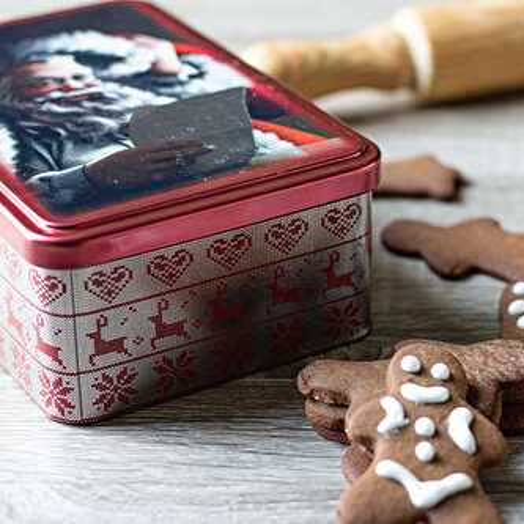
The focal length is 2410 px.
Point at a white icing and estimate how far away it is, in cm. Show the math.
Pixel: (424, 488)
Edges: (375, 472), (469, 488)
Span in the image = √((469 − 375)² + (488 − 472)²) = 95 px
Physical span ≈ 3.5 cm
Distance = focal length × physical span ÷ span in the image = 2410 × 3.5 ÷ 95 = 88.8 cm
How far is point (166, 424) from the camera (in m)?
0.97
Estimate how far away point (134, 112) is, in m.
1.00
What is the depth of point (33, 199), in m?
0.93
